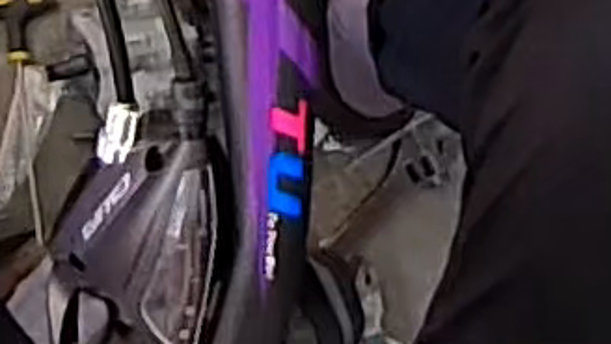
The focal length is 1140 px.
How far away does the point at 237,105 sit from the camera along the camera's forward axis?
297mm

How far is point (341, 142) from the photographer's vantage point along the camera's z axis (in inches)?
37.48

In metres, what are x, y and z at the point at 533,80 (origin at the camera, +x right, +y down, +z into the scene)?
(0.091, -0.036, 0.462)

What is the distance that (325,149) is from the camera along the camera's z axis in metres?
0.953

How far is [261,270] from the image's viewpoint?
31.2 centimetres

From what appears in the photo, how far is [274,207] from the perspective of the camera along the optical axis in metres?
0.305

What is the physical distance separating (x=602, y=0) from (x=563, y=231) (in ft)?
0.303

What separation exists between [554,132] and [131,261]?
20.5cm

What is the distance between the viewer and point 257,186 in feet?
0.996

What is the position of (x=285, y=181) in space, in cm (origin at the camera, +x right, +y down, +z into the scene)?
(-0.5, 0.2, 30.4)

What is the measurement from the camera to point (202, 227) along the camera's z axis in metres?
0.314

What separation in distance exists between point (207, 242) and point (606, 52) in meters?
0.205

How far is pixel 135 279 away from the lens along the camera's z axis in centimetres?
32.3

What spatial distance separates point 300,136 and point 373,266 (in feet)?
2.156

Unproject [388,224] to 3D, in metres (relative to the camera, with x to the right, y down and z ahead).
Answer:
(0.068, 0.043, 0.952)

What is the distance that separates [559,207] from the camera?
464mm

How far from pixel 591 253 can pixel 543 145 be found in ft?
0.154
